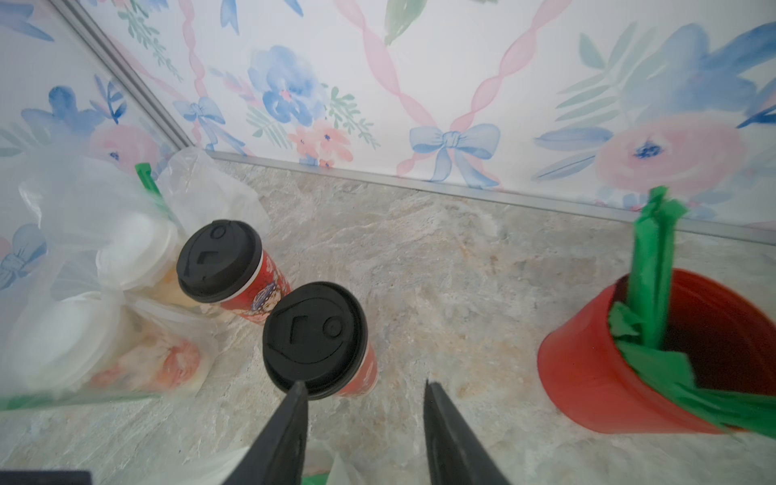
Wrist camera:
Which side of the red straw cup at (599,381), right or left in the camera view, faces away from the red printed cup at (230,273)?
=> right
After releasing the red printed cup at (230,273), which way in the camera image should the wrist move to get to the red straw cup at (599,381), right or left?
=> right
